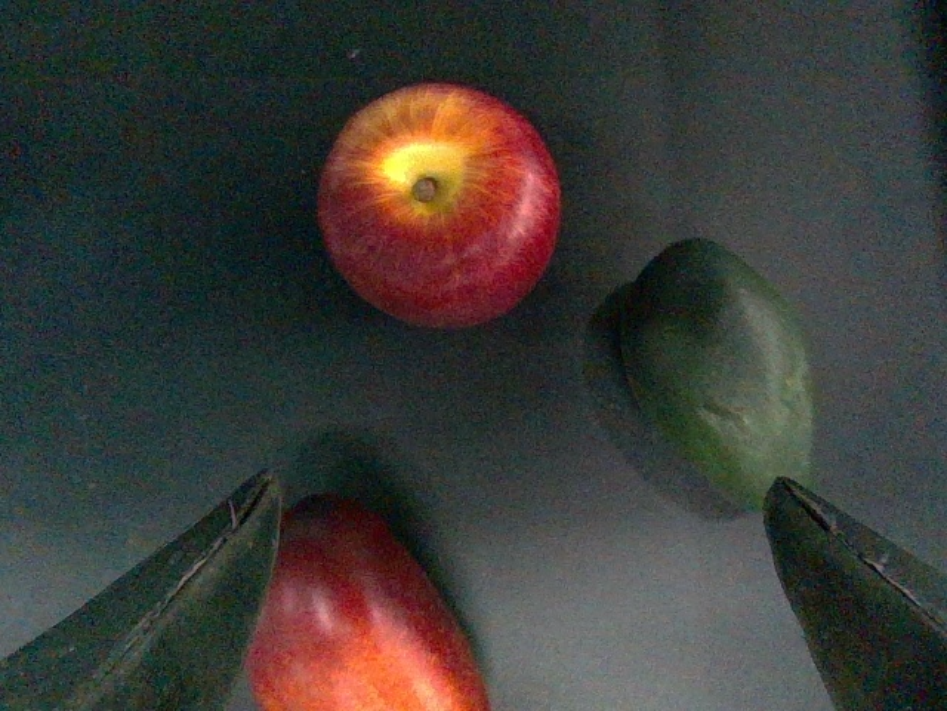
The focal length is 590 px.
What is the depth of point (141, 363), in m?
0.231
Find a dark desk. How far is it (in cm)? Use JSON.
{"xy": [148, 339], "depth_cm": 23.3}
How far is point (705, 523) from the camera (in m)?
0.222
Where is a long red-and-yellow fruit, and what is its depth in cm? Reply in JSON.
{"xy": [364, 616], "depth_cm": 17.7}
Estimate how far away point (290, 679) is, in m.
0.174
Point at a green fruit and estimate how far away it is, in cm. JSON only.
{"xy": [718, 371], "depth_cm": 18.6}
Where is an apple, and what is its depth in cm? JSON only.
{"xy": [438, 202], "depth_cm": 17.4}
